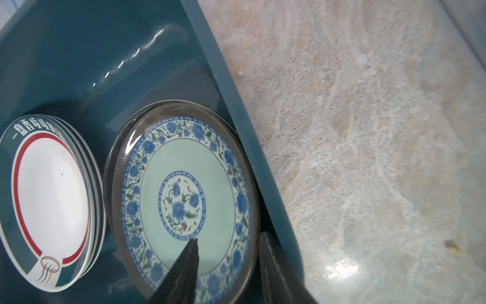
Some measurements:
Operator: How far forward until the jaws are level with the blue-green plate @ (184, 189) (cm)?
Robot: 5.5 cm.
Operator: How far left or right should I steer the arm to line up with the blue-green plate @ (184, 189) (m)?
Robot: 0.043 m left.
